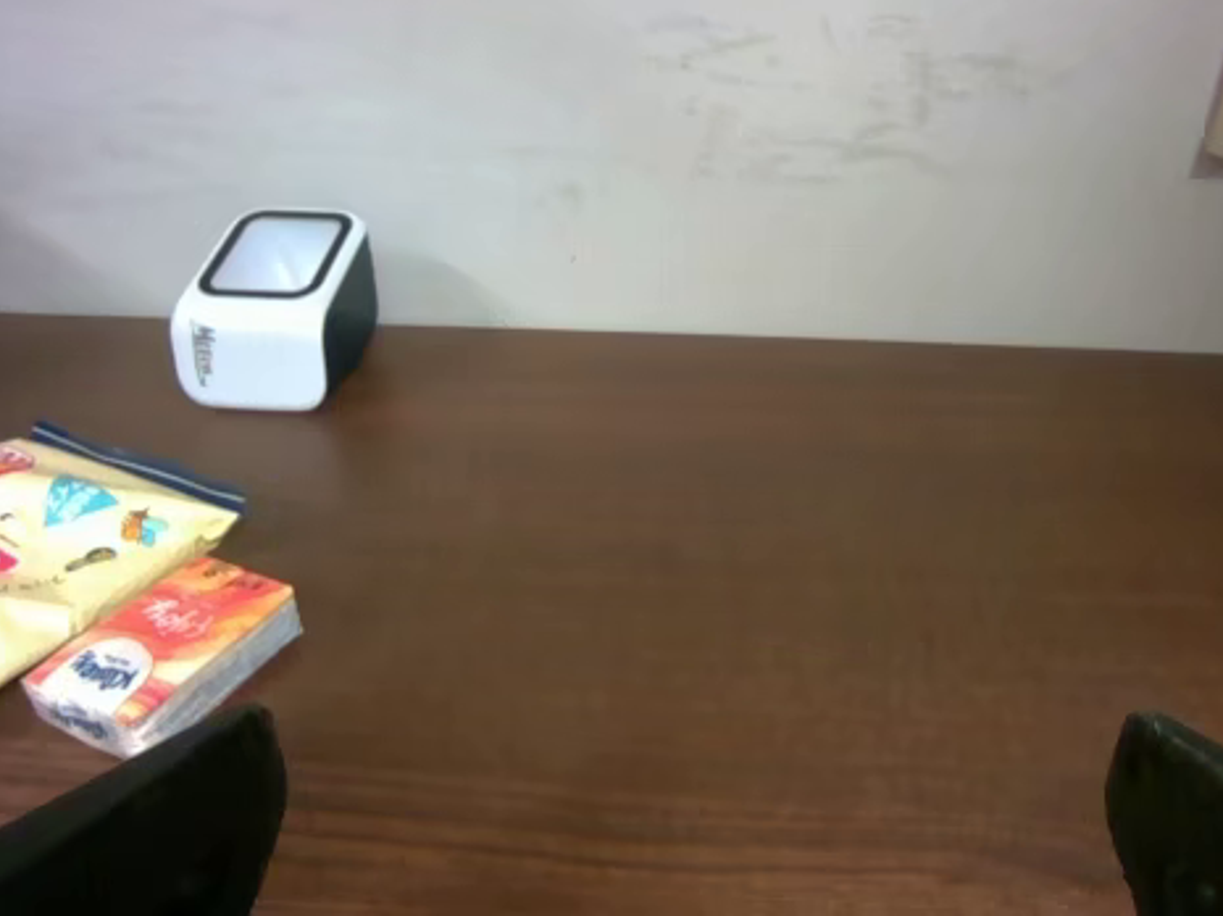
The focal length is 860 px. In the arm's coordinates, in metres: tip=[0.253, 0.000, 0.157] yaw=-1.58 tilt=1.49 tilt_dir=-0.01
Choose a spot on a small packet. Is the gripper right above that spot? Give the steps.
Small packet: at (153, 667)
Spot straight below the gripper: below the picture
Offset right in the picture ≈ -0.181 m
Offset up in the picture ≈ 0.146 m
Picture right, in the arm's axes = (cos(yaw), sin(yaw)) = (cos(-1.58), sin(-1.58)) = (-0.009, -1.000)
Picture up, in the arm's axes = (-sin(yaw), cos(yaw)) = (1.000, -0.009)
Move = offset right × picture right + offset up × picture up = -0.181 × (-0.009, -1.000) + 0.146 × (1.000, -0.009) = (0.148, 0.180) m
Target = tip + move = (0.253, 0.000) + (0.148, 0.180) = (0.401, 0.180) m
Distance to move = √(0.148² + 0.180²) = 0.233 m
Lined up (within 0.02 m)? 0.233 ≥ 0.02, so no
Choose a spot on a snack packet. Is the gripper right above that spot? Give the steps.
Snack packet: at (24, 530)
Spot straight below the gripper: below the picture
Offset right in the picture ≈ -0.280 m
Offset up in the picture ≈ 0.223 m
Picture right, in the arm's axes = (cos(yaw), sin(yaw)) = (cos(-1.58), sin(-1.58)) = (-0.009, -1.000)
Picture up, in the arm's axes = (-sin(yaw), cos(yaw)) = (1.000, -0.009)
Move = offset right × picture right + offset up × picture up = -0.280 × (-0.009, -1.000) + 0.223 × (1.000, -0.009) = (0.226, 0.278) m
Target = tip + move = (0.253, 0.000) + (0.226, 0.278) = (0.479, 0.278) m
Distance to move = √(0.226² + 0.278²) = 0.358 m
Lined up (within 0.02 m)? 0.358 ≥ 0.02, so no
